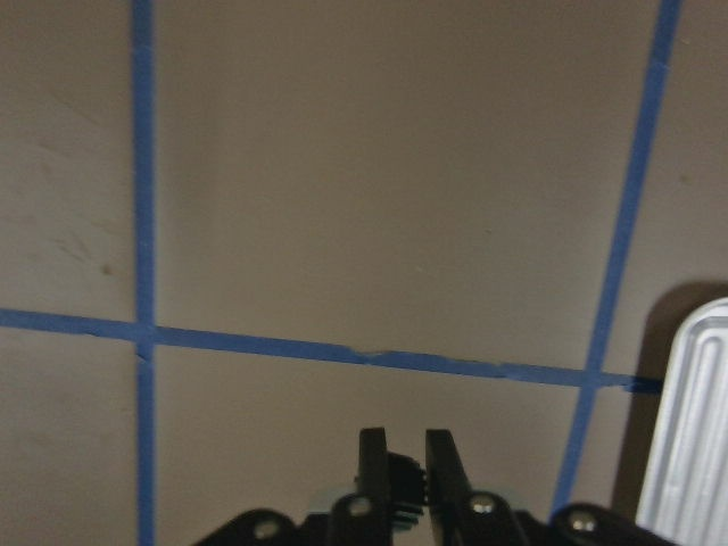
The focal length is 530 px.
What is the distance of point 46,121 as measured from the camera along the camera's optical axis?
24.5 centimetres

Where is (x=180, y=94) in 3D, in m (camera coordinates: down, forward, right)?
(-0.082, 0.245, -0.086)

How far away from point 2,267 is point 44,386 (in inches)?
2.62

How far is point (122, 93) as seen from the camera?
9.59 inches

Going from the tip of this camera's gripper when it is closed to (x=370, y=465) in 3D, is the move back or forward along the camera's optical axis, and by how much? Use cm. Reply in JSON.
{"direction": "back", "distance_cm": 2.4}

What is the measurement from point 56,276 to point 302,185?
0.436 feet

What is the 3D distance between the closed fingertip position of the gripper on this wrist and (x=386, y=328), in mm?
124

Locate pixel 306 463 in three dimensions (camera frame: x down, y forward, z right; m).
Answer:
(0.109, 0.301, -0.034)

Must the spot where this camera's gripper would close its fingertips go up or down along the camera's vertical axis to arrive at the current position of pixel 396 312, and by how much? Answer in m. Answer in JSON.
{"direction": "up", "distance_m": 0.037}

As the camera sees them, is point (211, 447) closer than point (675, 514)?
Yes

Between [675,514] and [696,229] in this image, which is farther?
[675,514]

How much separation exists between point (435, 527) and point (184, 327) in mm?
186

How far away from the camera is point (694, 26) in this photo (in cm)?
24.5

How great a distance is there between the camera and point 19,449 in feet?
0.959

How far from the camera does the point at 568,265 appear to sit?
0.902 ft

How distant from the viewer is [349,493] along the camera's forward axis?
0.418 feet

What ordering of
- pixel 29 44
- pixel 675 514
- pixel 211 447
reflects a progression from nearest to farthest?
pixel 29 44
pixel 211 447
pixel 675 514

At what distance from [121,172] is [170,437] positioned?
0.145 m

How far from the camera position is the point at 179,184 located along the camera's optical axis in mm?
256

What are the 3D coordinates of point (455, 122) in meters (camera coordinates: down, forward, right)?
(-0.072, 0.253, 0.043)

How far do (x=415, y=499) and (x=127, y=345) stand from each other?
0.629ft

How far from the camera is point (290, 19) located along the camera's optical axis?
23.8cm

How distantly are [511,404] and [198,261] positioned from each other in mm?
186

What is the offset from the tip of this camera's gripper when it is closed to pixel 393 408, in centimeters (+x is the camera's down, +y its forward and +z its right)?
(1.8, 13.4, 0.3)

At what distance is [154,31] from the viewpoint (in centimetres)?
23.7

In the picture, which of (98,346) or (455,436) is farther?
(455,436)

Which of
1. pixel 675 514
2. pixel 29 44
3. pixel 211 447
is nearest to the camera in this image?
pixel 29 44
